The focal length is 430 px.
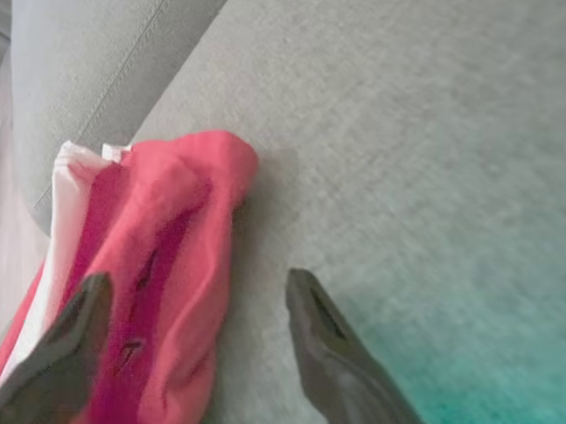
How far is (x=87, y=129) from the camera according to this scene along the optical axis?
0.41m

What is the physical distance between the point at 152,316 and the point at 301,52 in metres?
0.10

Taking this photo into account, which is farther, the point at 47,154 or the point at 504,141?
the point at 47,154

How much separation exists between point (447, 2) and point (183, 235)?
0.307 ft

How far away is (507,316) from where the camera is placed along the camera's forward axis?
0.276 feet

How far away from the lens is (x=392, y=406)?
6.8 centimetres

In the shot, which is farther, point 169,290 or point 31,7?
point 31,7

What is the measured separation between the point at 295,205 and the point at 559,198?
0.194 feet

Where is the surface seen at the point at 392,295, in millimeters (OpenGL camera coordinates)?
(23, -18, -98)

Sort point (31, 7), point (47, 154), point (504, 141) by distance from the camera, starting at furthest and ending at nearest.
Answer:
point (31, 7), point (47, 154), point (504, 141)

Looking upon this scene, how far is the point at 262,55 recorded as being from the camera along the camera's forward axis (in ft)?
0.56

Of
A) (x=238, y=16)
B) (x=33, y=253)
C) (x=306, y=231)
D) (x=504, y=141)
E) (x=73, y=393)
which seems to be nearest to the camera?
(x=73, y=393)

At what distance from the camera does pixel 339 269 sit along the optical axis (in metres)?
0.11

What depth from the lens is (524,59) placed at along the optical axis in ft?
0.33

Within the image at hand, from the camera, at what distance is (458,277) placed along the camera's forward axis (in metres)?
0.09

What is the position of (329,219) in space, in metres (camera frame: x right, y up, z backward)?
(0.011, -0.002, -0.116)

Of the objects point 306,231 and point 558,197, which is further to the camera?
point 306,231

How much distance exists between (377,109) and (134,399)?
105 millimetres

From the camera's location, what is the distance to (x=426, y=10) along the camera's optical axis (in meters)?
0.12

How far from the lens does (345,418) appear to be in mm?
71

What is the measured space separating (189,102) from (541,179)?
14.5cm

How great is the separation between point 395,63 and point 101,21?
1.245 feet

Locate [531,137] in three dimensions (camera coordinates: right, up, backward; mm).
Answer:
(47, 14, -94)
